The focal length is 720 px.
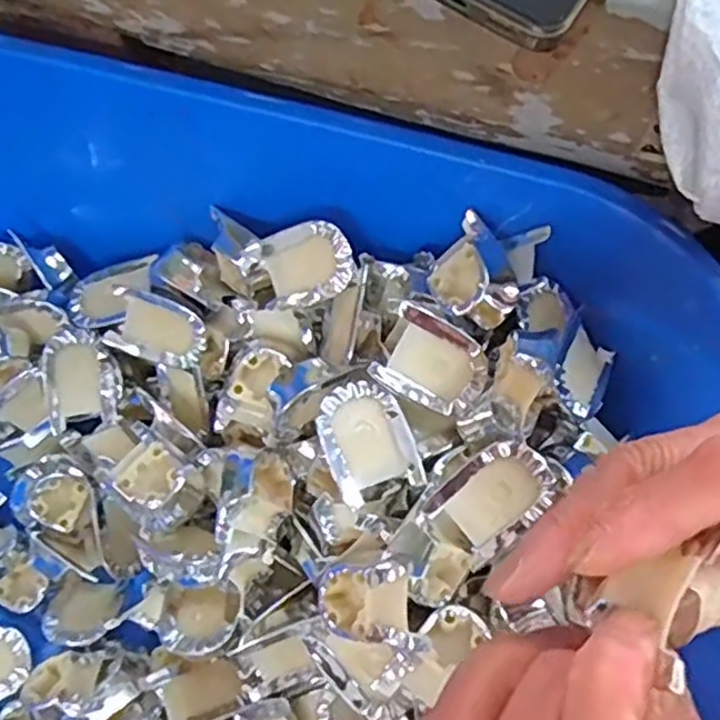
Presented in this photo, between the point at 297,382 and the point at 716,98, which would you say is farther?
the point at 297,382

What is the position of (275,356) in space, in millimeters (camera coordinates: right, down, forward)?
(-43, -2, 367)

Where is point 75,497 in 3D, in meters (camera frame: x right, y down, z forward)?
(-0.168, 0.081, 0.424)

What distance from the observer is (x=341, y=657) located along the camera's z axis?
1.085 feet

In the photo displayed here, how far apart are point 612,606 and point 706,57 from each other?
19.4cm

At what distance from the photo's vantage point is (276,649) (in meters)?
0.348

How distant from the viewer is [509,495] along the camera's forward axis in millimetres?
320

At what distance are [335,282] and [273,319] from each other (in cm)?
3.9

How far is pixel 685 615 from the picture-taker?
166 mm

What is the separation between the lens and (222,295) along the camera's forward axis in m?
0.405

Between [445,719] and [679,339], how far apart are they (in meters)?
0.236

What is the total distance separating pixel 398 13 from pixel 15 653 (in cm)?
40.0

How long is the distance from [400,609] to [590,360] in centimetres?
15.7

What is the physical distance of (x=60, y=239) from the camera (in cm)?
44.5

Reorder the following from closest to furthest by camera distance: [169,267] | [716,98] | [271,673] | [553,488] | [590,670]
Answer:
[590,670] → [716,98] → [553,488] → [271,673] → [169,267]

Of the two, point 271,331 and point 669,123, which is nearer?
point 669,123

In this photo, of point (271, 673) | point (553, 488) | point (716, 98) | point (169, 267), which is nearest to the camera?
point (716, 98)

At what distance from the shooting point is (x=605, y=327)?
36.9 cm

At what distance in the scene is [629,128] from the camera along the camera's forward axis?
12.29 inches

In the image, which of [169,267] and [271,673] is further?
[169,267]

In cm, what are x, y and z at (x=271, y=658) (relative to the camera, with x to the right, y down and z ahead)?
(-4.3, 14.5, 34.8)

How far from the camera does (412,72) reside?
317 mm

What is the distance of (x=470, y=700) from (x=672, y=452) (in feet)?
0.257
